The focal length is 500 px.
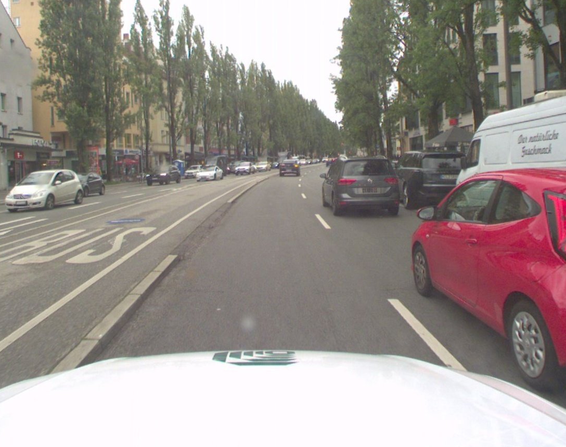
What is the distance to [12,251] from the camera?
8.67 meters

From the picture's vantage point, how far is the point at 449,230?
508 cm

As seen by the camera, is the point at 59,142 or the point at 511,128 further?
the point at 59,142

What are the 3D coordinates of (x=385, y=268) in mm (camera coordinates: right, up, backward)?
(1398, -589, -7277)

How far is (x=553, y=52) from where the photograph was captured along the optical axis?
17.2m

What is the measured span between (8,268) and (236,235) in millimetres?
4583

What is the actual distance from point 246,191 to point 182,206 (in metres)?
8.58

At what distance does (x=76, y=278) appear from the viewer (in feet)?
21.3

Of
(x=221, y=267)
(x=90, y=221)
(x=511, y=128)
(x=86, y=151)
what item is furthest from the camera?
(x=86, y=151)

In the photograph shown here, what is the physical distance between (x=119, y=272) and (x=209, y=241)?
3.14 meters

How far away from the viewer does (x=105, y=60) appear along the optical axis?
160ft

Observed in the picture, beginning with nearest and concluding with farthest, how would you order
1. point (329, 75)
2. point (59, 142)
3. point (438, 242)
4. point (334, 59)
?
1. point (438, 242)
2. point (329, 75)
3. point (334, 59)
4. point (59, 142)

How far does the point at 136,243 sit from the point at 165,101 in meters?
63.1

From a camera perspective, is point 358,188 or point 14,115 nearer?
point 358,188

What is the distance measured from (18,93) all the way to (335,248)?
5630cm

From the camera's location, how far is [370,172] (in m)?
13.2

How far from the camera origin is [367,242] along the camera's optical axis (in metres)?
9.39

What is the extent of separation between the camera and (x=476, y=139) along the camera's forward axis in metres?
11.6

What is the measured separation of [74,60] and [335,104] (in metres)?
28.1

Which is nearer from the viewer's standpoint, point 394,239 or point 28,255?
point 28,255

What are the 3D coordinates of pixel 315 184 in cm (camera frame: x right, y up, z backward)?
(187, 237, -3051)

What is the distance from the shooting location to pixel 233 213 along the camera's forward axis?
48.2 feet

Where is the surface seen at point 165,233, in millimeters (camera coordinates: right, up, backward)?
(-2410, -182, -10157)
